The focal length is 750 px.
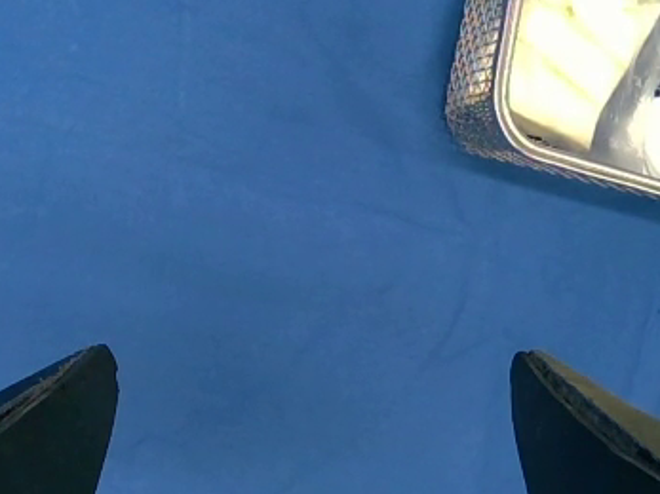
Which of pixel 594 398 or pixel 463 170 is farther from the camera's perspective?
pixel 463 170

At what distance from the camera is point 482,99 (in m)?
0.315

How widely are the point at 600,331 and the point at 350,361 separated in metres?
0.137

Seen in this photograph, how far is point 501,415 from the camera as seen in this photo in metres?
0.381

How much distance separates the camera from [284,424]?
1.163 feet

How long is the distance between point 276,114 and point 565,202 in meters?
0.154

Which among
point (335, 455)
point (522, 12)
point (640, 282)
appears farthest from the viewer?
point (640, 282)

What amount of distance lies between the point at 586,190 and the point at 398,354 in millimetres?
130

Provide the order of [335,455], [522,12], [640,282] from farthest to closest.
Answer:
[640,282]
[335,455]
[522,12]

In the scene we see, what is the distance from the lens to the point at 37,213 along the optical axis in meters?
0.323

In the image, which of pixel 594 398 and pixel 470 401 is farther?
pixel 470 401

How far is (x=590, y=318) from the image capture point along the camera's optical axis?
15.33 inches

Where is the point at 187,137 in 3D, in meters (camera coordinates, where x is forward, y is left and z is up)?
(0.336, 0.063, 0.048)

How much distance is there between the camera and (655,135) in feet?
1.219

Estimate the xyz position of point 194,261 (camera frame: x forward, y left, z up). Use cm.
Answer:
(34.0, 6.1, -0.7)

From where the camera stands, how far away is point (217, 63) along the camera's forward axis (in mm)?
336

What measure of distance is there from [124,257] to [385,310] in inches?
4.89

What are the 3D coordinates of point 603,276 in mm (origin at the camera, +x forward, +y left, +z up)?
(390, -144, -16)

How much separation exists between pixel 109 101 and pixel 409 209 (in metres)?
0.146

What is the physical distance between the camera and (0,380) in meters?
0.324

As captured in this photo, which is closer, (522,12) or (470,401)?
(522,12)

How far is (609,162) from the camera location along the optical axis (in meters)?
0.355

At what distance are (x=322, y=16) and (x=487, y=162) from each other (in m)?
0.106
